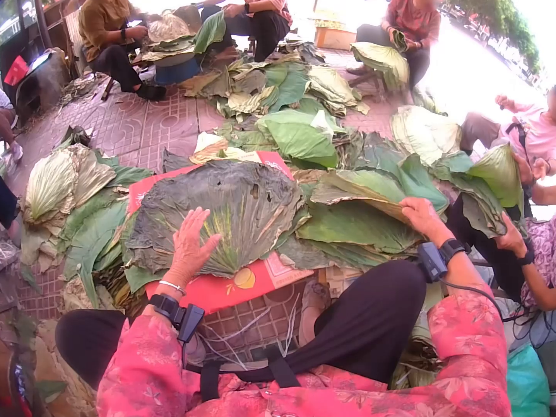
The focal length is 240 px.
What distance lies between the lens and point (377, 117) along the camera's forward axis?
1.246 m

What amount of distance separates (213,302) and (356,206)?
0.438 meters

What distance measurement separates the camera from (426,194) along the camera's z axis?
0.924 meters

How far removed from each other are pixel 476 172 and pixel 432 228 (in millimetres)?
257

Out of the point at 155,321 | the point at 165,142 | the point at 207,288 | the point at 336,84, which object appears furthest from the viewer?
the point at 336,84

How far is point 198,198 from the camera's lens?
1.830 ft

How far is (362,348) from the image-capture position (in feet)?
1.020

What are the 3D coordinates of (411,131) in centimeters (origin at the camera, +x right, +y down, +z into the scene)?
(71.9, -43.0, 110.3)

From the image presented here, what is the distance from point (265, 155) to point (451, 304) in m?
0.625

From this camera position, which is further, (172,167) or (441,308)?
(172,167)

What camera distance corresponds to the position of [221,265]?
49.4 cm

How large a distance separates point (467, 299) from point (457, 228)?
463 millimetres

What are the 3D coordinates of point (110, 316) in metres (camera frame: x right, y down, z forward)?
(-0.436, 0.268, 0.448)

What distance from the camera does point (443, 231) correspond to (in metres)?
0.371

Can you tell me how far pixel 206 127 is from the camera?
3.439 ft

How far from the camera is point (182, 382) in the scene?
0.269 meters

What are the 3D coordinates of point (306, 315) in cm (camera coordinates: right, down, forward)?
(8.1, 31.2, 64.0)

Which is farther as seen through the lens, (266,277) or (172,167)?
(172,167)

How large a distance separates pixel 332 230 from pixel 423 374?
487mm

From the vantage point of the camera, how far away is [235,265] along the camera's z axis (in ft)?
1.606

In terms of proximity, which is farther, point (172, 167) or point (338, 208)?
point (172, 167)

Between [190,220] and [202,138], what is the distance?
26.70 inches

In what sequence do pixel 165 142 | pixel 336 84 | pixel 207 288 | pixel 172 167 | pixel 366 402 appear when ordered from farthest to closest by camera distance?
pixel 336 84, pixel 165 142, pixel 172 167, pixel 207 288, pixel 366 402
